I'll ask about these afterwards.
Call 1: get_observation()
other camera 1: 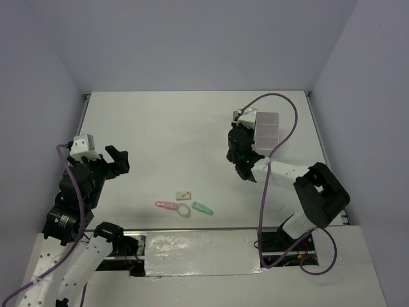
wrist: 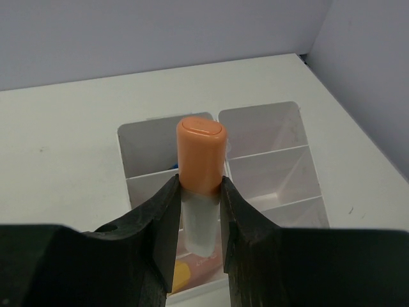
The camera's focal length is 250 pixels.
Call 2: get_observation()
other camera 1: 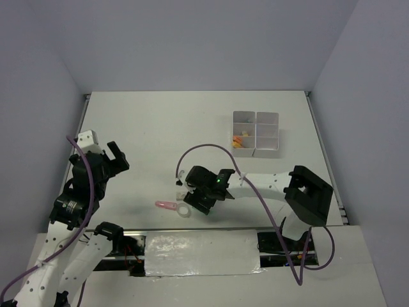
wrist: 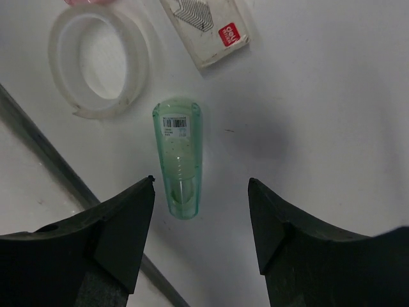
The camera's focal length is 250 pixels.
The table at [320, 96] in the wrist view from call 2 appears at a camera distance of 0.146m.
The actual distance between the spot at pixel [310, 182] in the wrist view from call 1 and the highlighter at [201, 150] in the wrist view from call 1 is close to 0.193m.
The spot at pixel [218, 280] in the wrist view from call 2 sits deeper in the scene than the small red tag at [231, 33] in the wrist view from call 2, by 0.102m.
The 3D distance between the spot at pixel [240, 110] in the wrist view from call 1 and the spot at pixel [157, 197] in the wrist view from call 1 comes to 0.176m.
